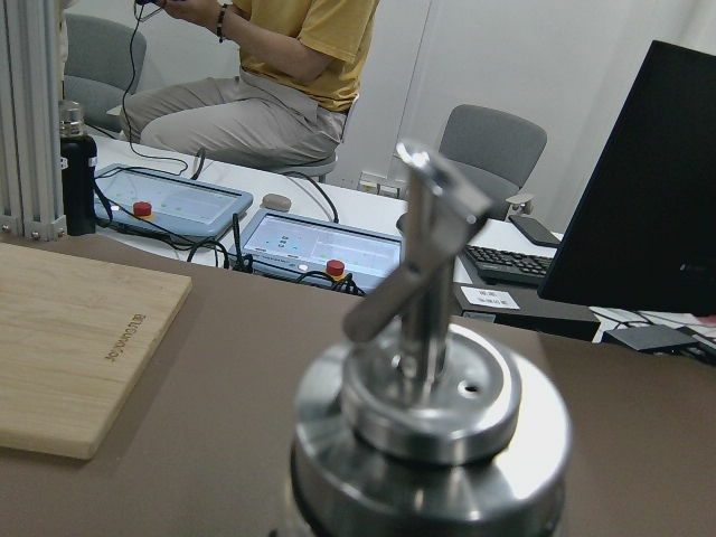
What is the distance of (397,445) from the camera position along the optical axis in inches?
7.27

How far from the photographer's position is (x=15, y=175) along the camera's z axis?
1.804ft

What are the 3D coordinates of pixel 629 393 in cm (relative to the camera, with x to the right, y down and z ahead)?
(29.5, 13.8, 56.4)

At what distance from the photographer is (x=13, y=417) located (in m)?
0.356

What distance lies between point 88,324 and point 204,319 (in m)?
0.107

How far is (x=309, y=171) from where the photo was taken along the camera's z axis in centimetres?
152.3

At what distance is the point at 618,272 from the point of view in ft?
2.160

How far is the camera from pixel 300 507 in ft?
0.653

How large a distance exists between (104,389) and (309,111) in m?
1.161

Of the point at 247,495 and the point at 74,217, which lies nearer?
the point at 247,495

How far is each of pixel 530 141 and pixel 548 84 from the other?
0.466 meters

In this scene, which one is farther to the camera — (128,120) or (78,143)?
(128,120)

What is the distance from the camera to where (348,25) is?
1.348 m

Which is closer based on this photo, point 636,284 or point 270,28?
point 636,284

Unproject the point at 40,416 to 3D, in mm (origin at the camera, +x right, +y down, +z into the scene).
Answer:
(-223, 105, 362)

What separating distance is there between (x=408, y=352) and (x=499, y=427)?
4.2 centimetres

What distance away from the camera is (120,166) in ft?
3.409

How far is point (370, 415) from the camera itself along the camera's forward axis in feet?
0.625

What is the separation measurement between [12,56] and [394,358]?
0.511 meters

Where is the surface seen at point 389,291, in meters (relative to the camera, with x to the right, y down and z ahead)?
(0.011, 0.009, 0.191)

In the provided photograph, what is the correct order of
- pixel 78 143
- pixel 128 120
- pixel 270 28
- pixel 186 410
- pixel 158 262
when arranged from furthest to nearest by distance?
1. pixel 128 120
2. pixel 270 28
3. pixel 78 143
4. pixel 158 262
5. pixel 186 410

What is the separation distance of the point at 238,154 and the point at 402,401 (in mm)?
1261

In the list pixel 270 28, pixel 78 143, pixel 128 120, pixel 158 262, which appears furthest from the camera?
pixel 128 120
